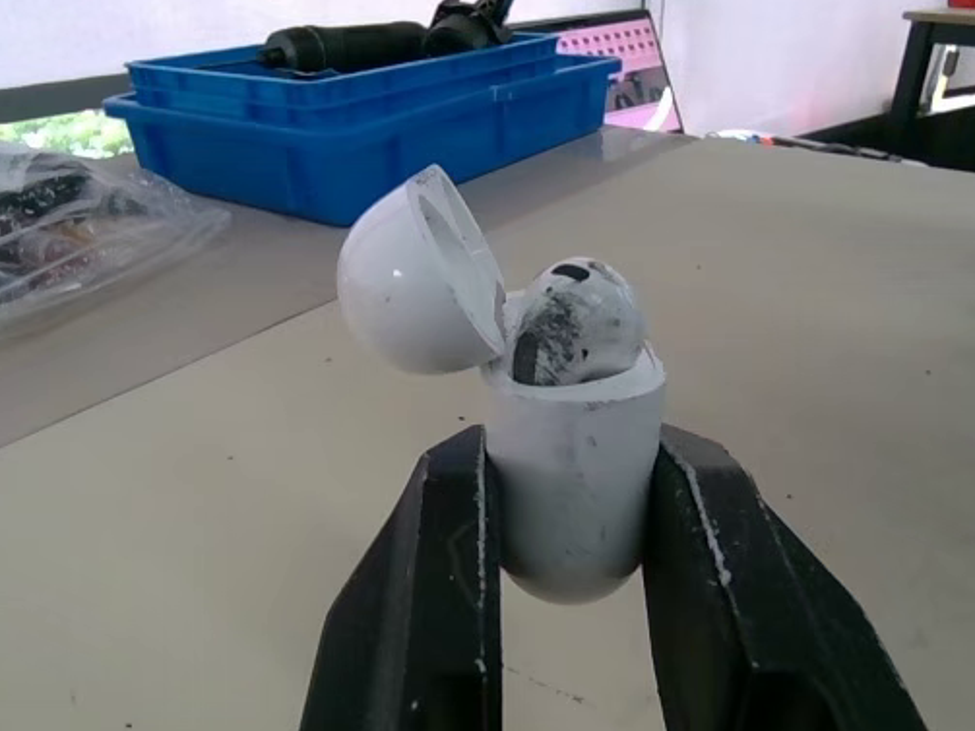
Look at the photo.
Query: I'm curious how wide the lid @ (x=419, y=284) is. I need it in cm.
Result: Something like 1.7 centimeters.
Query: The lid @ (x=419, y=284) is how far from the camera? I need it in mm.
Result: Estimated at 73 millimeters.
